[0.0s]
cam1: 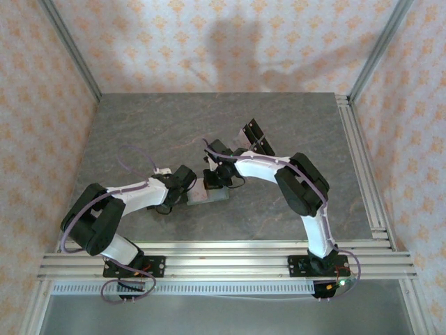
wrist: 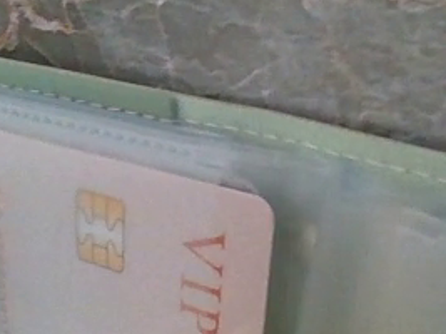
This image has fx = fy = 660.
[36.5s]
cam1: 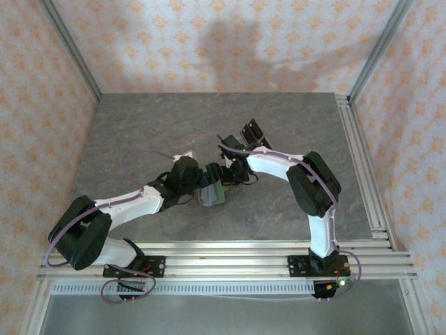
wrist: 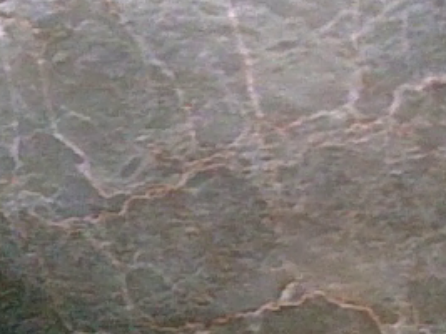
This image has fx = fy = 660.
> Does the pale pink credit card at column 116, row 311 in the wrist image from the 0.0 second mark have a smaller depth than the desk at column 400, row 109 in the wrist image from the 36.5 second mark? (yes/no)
No
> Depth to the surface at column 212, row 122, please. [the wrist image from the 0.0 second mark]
93 millimetres
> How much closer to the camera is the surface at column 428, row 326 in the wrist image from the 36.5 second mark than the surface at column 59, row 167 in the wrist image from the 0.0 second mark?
23 millimetres
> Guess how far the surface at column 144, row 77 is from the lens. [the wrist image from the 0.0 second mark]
100 millimetres
